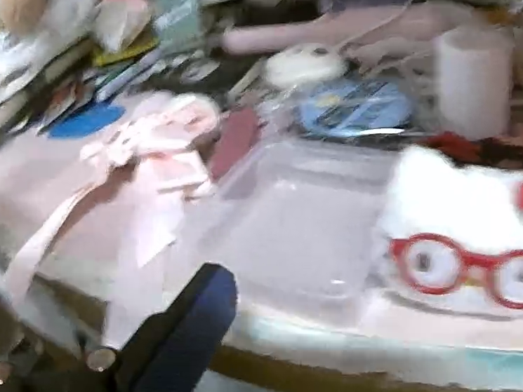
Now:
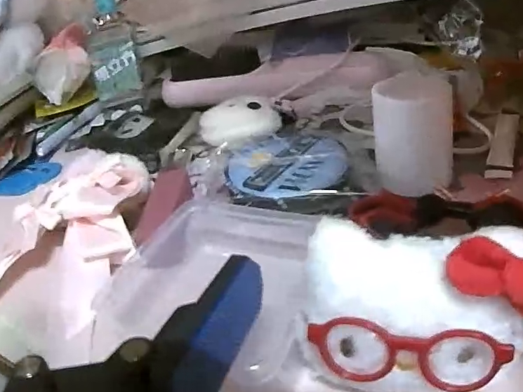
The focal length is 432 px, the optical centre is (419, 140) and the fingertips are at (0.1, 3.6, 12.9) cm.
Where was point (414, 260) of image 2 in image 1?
[490, 186]
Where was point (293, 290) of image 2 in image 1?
[368, 218]
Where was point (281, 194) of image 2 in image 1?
[351, 132]
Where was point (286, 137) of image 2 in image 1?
[353, 81]
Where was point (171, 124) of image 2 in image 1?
[235, 69]
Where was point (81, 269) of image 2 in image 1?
[156, 201]
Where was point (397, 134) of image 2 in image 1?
[458, 83]
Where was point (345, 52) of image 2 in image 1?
[405, 5]
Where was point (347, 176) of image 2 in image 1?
[412, 118]
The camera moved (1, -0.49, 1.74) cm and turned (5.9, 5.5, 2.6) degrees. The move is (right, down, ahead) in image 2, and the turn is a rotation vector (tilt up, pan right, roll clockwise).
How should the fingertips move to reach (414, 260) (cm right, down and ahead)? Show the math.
Same point in image 1: (490, 186)
Lens distortion: small
Corrected for the turn = (490, 186) rotated by (-5.9, -5.5, -2.6) degrees = (452, 229)
Shift in x = 452 - 414 = 38 px
Pixels from centre = 452 - 419 = 33 px
Depth = (focal length * move right - pixels from centre * move ahead) / shift = (432 * 1 - 33 * 1.74) / 38 = (432 - 57.42) / 38 = 374.58 / 38 = 9.9 cm
Right of the camera = (x - centre x) * depth / focal length = (414 - 419) * 9.9 / 432 = -0.1 cm
Down from the camera = (y - centre y) * depth / focal length = (260 - 140) * 9.9 / 432 = 2.8 cm
Offset = (right, down, depth) - fingertips = (-0.1, 2.8, 9.9) - (0.1, 3.6, 12.9) = (-0.2, -0.8, -3.0) cm
Would closing now pinch that exact spot? maybe
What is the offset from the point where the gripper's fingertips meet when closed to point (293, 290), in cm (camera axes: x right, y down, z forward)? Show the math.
Same point in image 1: (368, 218)
Lens distortion: too large to triangulate
Depth: about 15.5 cm
Right of the camera: about -4.9 cm
Down from the camera: about 5.8 cm
Offset = (right, down, depth) - fingertips = (-4.9, 5.8, 15.5) - (0.1, 3.6, 12.9) = (-5.0, 2.2, 2.6) cm
Would closing now pinch that exact spot? no
